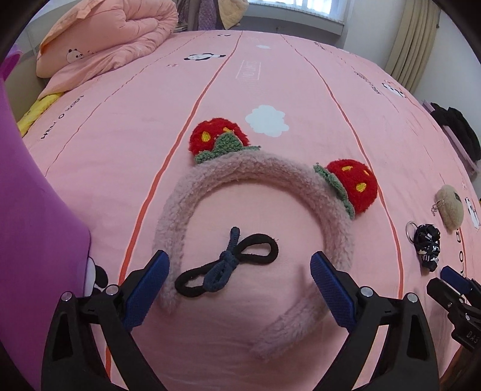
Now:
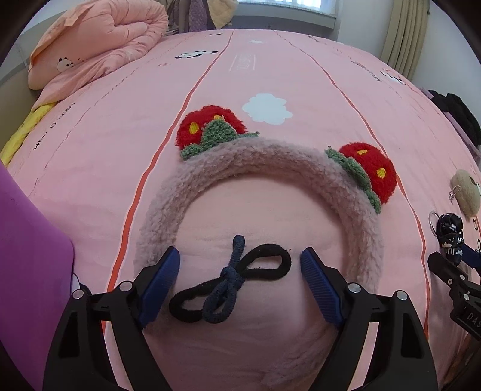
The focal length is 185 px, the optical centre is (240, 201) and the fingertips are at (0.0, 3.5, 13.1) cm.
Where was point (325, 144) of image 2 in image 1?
[315, 159]
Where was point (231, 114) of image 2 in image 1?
[238, 128]
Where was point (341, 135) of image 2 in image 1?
[332, 149]
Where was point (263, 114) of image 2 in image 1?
[263, 126]
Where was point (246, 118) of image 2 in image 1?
[248, 129]
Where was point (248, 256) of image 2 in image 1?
[242, 243]
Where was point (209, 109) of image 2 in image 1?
[219, 121]
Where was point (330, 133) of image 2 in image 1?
[322, 147]
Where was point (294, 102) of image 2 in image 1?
[292, 115]
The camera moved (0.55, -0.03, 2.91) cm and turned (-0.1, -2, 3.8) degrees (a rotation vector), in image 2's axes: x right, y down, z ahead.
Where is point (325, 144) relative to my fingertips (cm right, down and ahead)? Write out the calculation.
Match in image 1: (315, 159)
Lens distortion: too large to triangulate
Estimated depth ≈ 16.7 cm
Right of the camera ≈ 8.6 cm
Down from the camera ≈ -5.8 cm
Offset = (right, down, depth) − fingertips = (8.6, -5.8, 16.7) − (0.0, 3.5, 13.1) = (8.6, -9.3, 3.6) cm
Between the fingers? no
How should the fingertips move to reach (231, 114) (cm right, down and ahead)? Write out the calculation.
Match in image 1: (238, 128)
Lens distortion: too large to triangulate
Estimated depth ≈ 14.6 cm
Right of the camera ≈ -0.8 cm
Down from the camera ≈ -7.5 cm
Offset = (right, down, depth) − fingertips = (-0.8, -7.5, 14.6) − (0.0, 3.5, 13.1) = (-0.8, -11.0, 1.5) cm
Between the fingers? no
